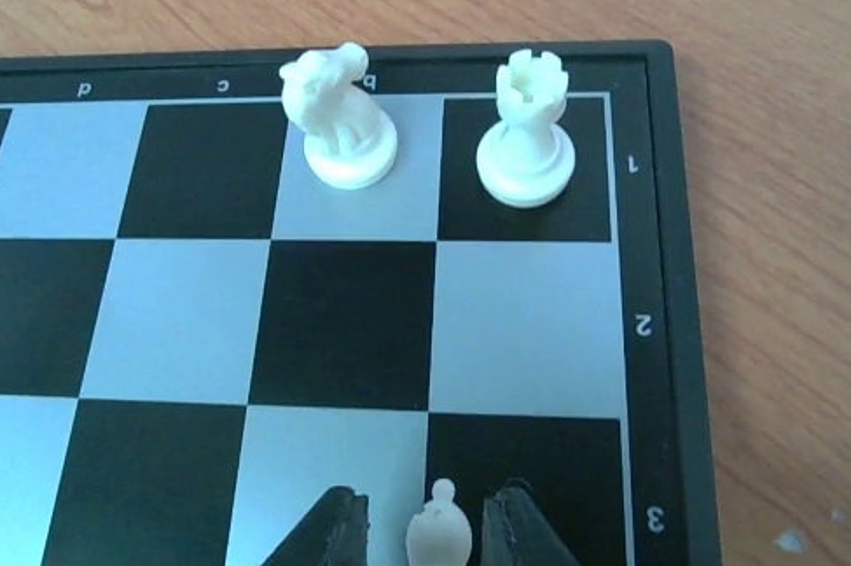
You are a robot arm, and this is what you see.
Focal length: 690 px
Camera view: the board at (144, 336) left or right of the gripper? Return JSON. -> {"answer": "left"}
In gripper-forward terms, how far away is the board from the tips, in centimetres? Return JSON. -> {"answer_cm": 3.7}
